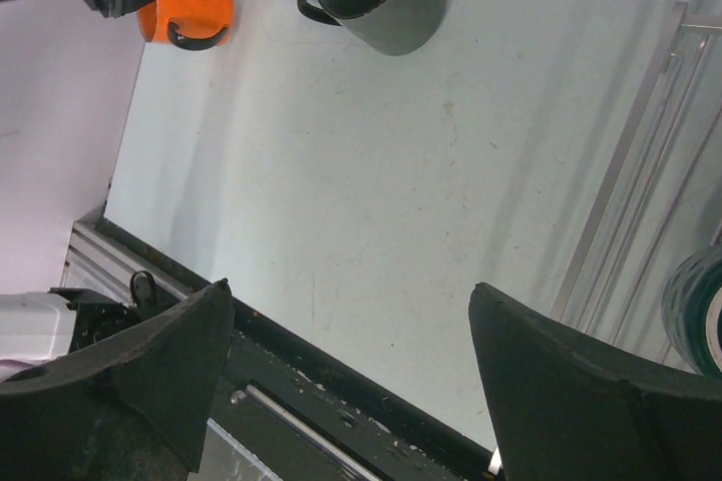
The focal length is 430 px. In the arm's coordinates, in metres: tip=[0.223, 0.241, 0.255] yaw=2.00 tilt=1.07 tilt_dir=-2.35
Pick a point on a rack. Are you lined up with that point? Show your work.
Rack: at (612, 265)
Where the gripper would land if lowered straight down: (510, 279)
Offset right in the image ≈ 0.073 m
Offset up in the image ≈ 0.011 m
Image right, in the arm's axes = (cos(yaw), sin(yaw)) = (cos(2.00), sin(2.00)) = (-0.416, 0.909)
Image up, in the arm's axes = (-sin(yaw), cos(yaw)) = (-0.909, -0.416)
Move = offset right * image right + offset up * image up = 0.073 * (-0.416, 0.909) + 0.011 * (-0.909, -0.416) = (-0.040, 0.062) m
New position = tip + move = (0.223, 0.241) + (-0.040, 0.062) = (0.183, 0.303) m
Length of the move = sqrt((-0.040)^2 + 0.062^2) = 0.074 m
Lined up (within 0.02 m)? 0.074 >= 0.02, so no
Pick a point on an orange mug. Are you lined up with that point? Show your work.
Orange mug: at (187, 24)
Where the gripper would land if lowered straight down: (510, 279)
Offset right in the image ≈ -0.311 m
Offset up in the image ≈ 0.273 m
Image right, in the arm's axes = (cos(yaw), sin(yaw)) = (cos(2.00), sin(2.00)) = (-0.416, 0.909)
Image up, in the arm's axes = (-sin(yaw), cos(yaw)) = (-0.909, -0.416)
Move = offset right * image right + offset up * image up = -0.311 * (-0.416, 0.909) + 0.273 * (-0.909, -0.416) = (-0.119, -0.396) m
New position = tip + move = (0.223, 0.241) + (-0.119, -0.396) = (0.104, -0.155) m
Length of the move = sqrt((-0.119)^2 + (-0.396)^2) = 0.413 m
Lined up (within 0.02 m)? 0.413 >= 0.02, so no
